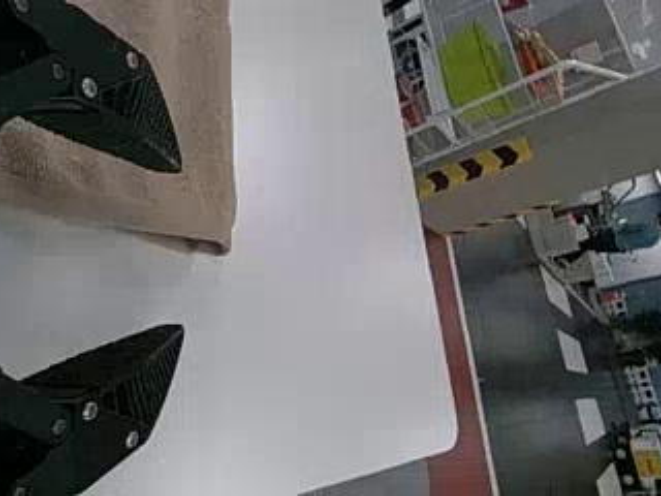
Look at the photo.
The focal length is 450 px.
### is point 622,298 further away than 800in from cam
No

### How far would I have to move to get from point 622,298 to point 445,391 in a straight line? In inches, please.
approx 552.1in

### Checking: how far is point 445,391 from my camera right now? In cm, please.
Roughly 56.6cm from the viewpoint.

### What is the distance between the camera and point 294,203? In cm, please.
I'd estimate 41.6cm.

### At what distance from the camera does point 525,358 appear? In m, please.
Around 4.215m.

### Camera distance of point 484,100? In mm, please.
Estimated at 1603mm.

